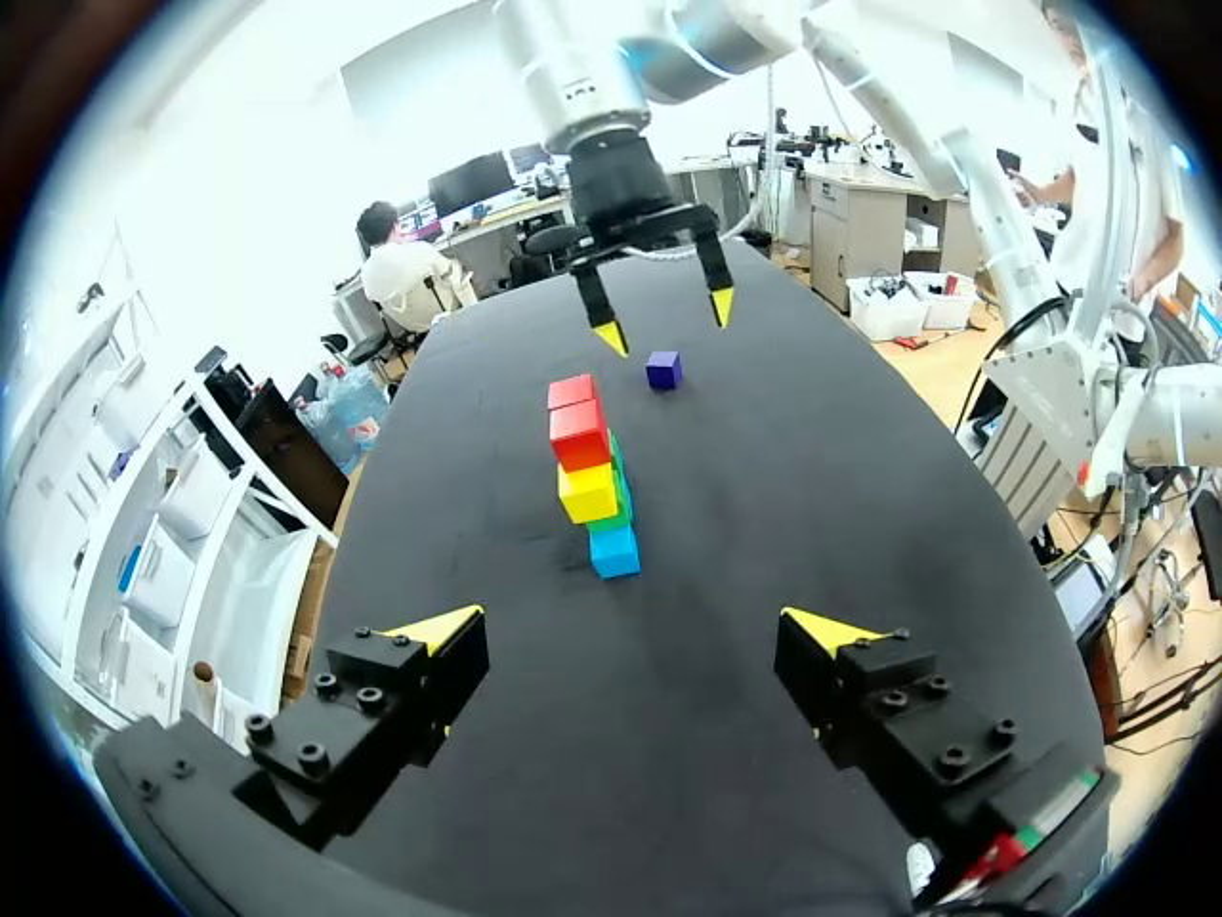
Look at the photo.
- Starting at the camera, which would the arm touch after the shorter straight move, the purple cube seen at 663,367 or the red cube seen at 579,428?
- the red cube
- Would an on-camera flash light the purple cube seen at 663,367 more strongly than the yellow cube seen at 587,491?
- no
